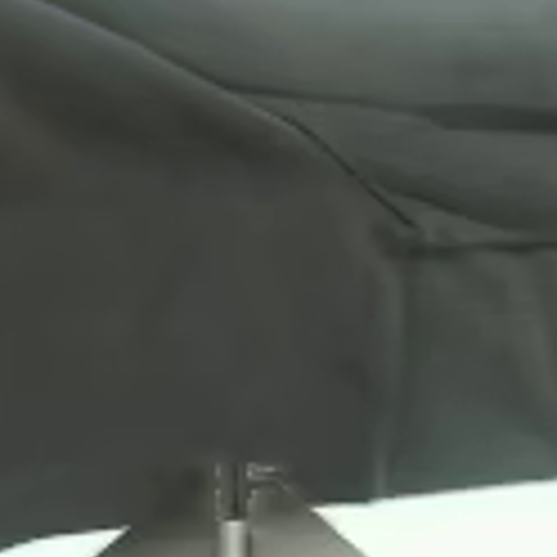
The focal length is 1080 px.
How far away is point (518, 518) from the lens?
382 mm

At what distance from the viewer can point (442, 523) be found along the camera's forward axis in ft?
1.194

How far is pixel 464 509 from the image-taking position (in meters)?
0.369

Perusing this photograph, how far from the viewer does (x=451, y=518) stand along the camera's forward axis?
0.366 meters
